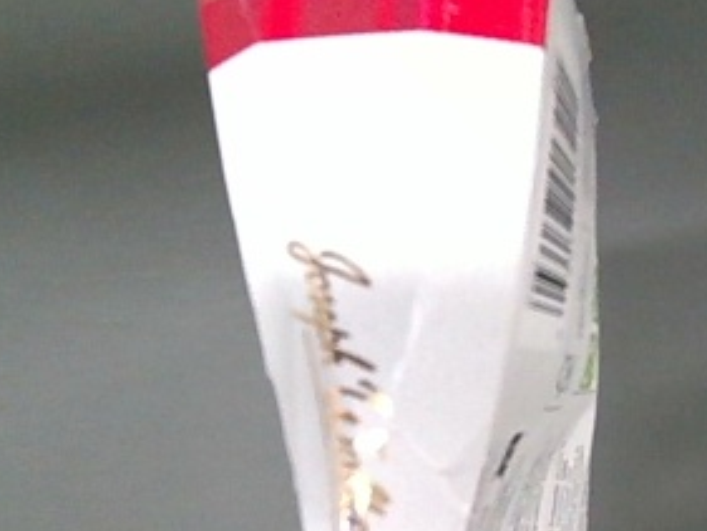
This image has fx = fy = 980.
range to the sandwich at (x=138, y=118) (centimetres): Not in view
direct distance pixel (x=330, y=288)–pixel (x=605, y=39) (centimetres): 33.8
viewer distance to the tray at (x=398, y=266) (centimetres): Tray not visible
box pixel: (x=411, y=356)
